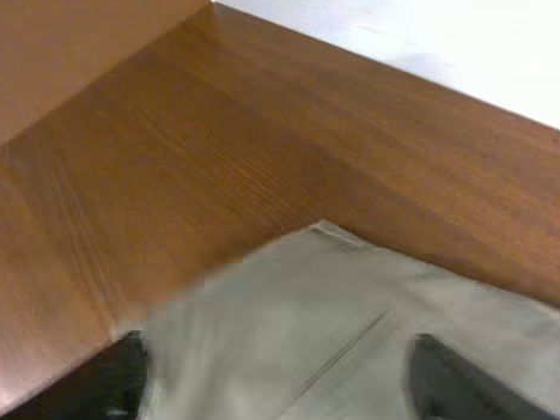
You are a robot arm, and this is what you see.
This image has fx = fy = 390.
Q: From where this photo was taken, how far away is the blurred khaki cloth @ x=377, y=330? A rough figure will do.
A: It's about 30 centimetres away.
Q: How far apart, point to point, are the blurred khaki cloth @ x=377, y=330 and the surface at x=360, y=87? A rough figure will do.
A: It's about 29 centimetres.
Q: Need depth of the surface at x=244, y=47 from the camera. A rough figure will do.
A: Somewhere near 57 centimetres.
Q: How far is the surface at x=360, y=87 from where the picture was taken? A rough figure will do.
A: 47 centimetres from the camera.
